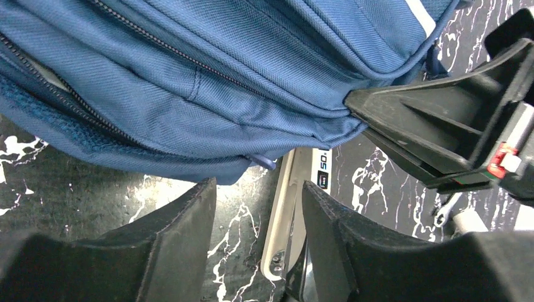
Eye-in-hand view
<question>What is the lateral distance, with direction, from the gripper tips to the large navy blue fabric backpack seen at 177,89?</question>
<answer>4cm left</answer>
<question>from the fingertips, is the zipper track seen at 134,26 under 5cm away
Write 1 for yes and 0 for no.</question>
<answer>0</answer>
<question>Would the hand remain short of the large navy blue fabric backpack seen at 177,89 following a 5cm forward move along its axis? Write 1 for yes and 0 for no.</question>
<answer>0</answer>
